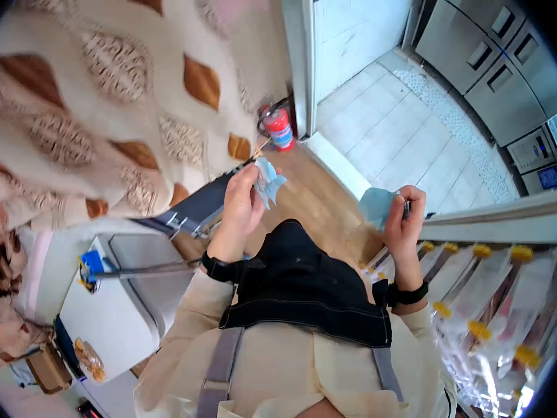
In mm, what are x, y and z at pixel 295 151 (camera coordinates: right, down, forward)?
(111, -374, 1366)

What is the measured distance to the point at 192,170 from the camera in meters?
0.767

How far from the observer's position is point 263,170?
280 millimetres

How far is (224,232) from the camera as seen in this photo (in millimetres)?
315

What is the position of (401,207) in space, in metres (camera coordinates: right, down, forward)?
(0.170, -0.002, 0.261)

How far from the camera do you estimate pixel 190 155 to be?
2.346ft

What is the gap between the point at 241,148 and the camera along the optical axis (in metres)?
0.824

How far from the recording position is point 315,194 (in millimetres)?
1309

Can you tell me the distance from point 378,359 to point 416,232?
0.185 m

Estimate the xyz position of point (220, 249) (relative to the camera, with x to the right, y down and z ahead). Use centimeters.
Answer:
(-9.0, 6.3, 32.2)

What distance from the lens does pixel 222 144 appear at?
29.57 inches

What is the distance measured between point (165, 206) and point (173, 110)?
35.9 centimetres

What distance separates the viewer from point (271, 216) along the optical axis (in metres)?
1.423

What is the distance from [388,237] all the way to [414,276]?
0.091m

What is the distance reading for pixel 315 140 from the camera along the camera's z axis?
140.9cm

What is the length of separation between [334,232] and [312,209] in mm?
198

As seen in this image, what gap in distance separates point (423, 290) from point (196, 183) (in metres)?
0.822
